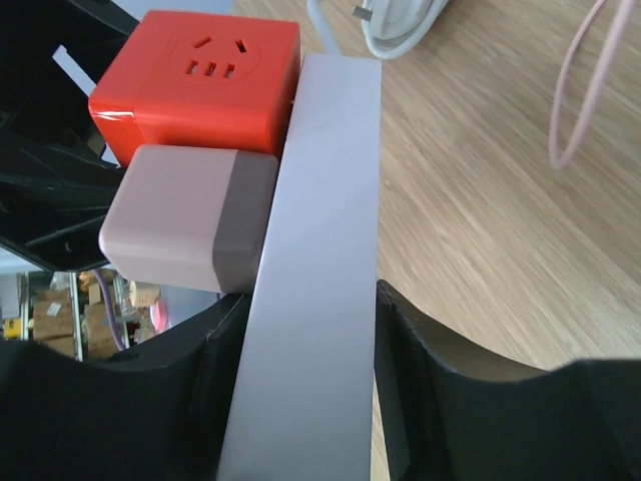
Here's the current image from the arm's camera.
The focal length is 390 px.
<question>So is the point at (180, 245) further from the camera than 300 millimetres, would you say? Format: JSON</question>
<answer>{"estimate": false}</answer>
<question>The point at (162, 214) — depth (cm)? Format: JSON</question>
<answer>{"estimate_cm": 11.0}</answer>
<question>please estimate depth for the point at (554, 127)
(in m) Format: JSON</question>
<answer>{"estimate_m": 0.186}</answer>
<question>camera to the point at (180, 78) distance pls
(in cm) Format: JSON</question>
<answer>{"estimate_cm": 12.5}</answer>
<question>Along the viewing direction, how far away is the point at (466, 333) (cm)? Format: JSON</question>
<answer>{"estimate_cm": 25.1}</answer>
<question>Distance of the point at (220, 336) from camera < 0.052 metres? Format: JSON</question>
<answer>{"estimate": false}</answer>
